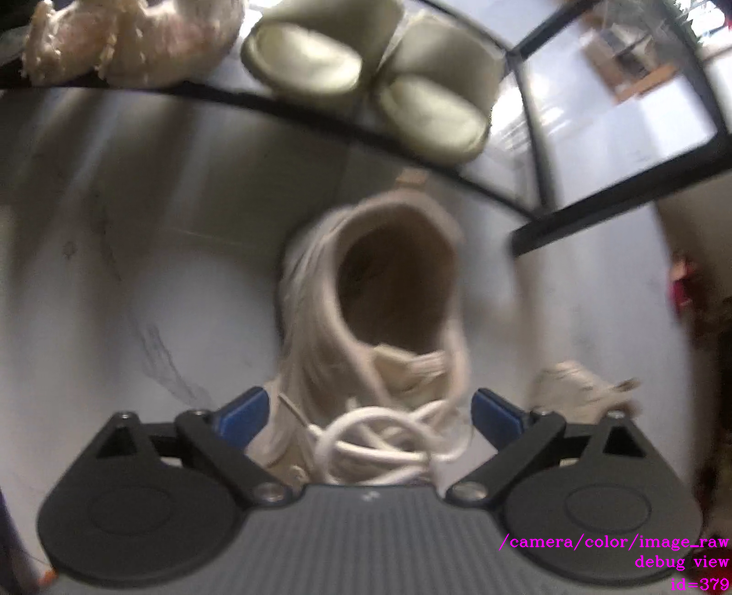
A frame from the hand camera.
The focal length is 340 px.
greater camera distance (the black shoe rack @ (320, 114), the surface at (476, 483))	black shoe rack @ (320, 114)
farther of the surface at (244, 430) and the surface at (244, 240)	surface at (244, 240)
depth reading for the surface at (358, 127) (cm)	19.5
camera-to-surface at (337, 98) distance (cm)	18.6
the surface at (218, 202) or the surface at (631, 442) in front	surface at (631, 442)
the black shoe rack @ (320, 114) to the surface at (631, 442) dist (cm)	22.4
